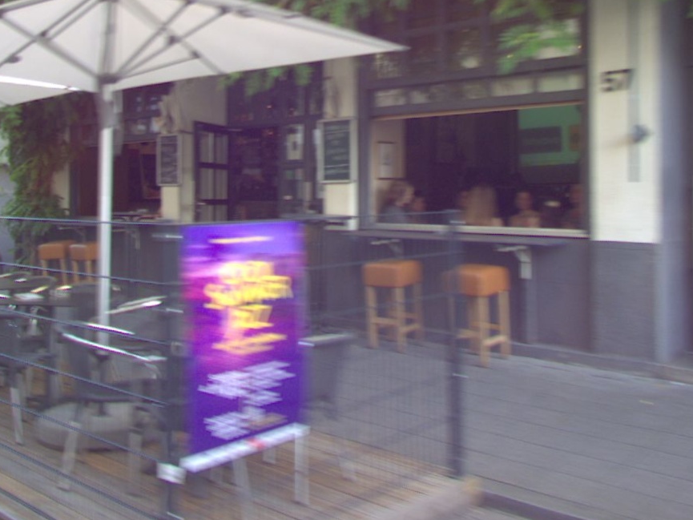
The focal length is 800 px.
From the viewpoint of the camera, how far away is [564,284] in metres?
6.37

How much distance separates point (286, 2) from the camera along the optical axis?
144 inches

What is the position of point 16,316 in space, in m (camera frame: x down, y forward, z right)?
(0.79, 11.30, -4.75)

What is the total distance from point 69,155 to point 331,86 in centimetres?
519

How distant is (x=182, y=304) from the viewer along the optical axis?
950 centimetres

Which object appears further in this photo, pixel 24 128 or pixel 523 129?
pixel 523 129

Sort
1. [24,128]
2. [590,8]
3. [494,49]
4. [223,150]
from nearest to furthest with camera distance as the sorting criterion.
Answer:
1. [590,8]
2. [494,49]
3. [223,150]
4. [24,128]

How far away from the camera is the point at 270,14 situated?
4581 millimetres

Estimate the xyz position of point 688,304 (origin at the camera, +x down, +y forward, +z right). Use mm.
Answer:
(308, 6342, 2582)

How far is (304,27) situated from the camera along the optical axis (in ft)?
15.2

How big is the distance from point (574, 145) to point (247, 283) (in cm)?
800

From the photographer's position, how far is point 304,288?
309 inches

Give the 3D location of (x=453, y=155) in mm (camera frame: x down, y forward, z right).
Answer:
(-1621, 12857, 1703)

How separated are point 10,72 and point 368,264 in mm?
3672

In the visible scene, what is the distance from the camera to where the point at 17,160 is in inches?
446

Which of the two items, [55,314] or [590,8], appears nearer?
[590,8]

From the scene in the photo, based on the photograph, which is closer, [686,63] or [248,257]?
[686,63]

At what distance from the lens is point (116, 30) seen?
207 inches

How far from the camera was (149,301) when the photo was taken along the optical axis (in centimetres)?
996

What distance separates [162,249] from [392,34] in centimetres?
600

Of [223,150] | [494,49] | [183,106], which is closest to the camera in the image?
[494,49]

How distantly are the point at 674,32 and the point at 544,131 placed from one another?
10.3m

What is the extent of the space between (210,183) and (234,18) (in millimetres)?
4945
